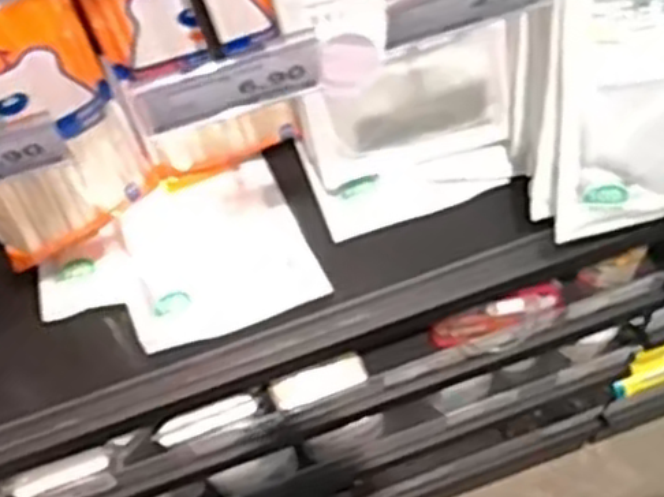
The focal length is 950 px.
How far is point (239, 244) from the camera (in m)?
0.802
